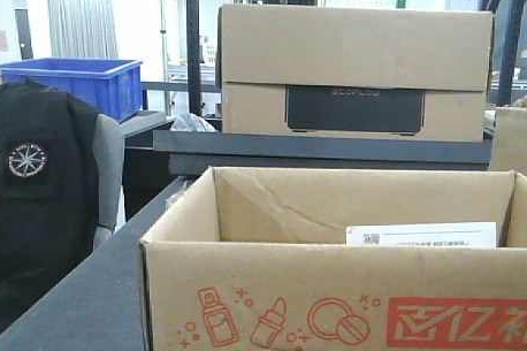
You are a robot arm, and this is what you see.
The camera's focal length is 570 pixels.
What does the closed brown box at (352,73) measure across?
[A] 0.911 meters
[B] 0.098 meters
[C] 0.206 meters
[D] 0.433 meters
C
Work out how long the closed brown box at (352,73) is.
[A] 0.864 meters
[B] 0.130 meters
[C] 0.244 meters
[D] 0.460 meters
D
depth of the closed brown box at (352,73)
[A] 1.633 meters
[B] 4.715 meters
[C] 2.775 meters
[D] 0.961 meters
D
In this picture, how far from the camera is the dark jacket at (21,201)?
[A] 1.142 meters
[B] 2.284 meters
[C] 4.567 meters
[D] 9.135 meters
A
